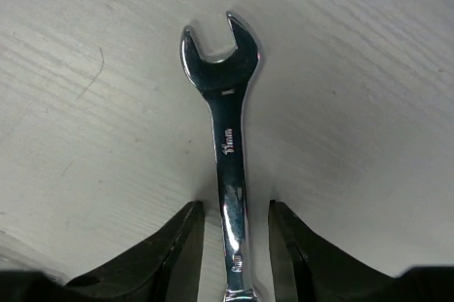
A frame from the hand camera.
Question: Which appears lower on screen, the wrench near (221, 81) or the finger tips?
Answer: The finger tips.

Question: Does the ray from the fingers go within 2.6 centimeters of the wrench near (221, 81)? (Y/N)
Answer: N.

